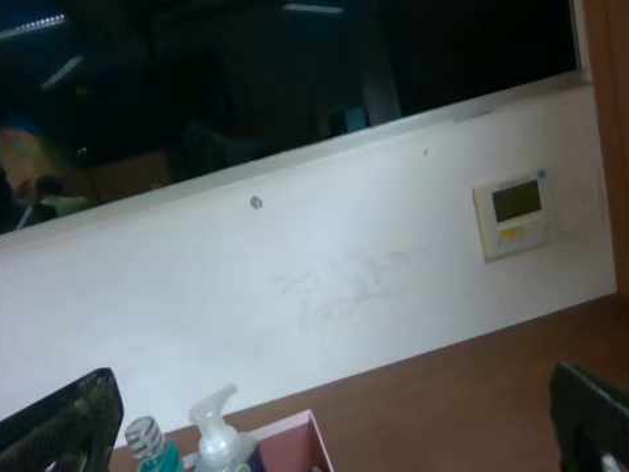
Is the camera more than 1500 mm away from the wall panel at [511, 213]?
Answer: no
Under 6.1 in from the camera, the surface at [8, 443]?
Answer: yes
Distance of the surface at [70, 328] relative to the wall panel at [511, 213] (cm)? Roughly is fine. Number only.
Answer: 74
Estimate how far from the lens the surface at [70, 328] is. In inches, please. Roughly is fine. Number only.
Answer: 27
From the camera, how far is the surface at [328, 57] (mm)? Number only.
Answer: 662
